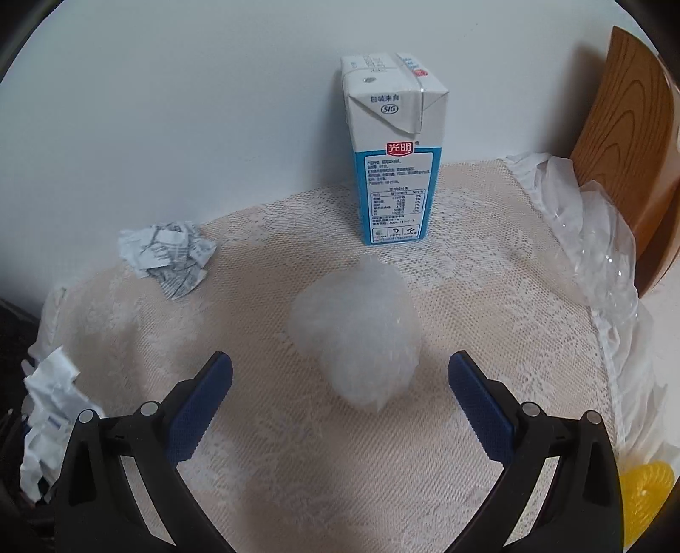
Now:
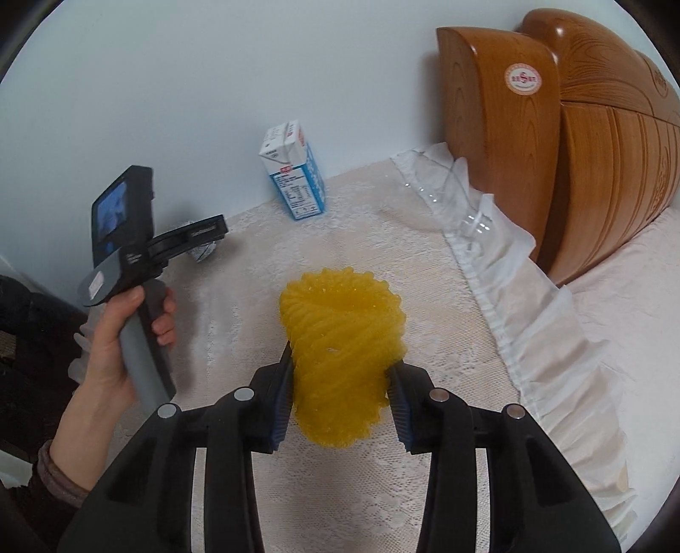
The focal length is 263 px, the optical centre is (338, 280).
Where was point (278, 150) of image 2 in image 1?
[402, 99]
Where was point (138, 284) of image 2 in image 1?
moved
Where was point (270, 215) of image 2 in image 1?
[312, 222]
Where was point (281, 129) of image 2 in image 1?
[387, 60]
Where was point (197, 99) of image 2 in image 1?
out of view
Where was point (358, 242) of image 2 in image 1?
[490, 314]
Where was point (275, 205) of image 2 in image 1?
[321, 203]
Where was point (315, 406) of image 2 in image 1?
moved
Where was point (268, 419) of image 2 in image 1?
on the gripper
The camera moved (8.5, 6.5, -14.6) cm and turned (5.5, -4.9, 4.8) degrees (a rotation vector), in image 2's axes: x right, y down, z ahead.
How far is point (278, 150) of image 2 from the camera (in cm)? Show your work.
In image 1: (402, 99)
Lens distortion: too large to triangulate
Depth by eye ~ 23.1 cm
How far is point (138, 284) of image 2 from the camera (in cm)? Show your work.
In image 1: it moved, so can't triangulate
Depth by eye ~ 16.4 cm
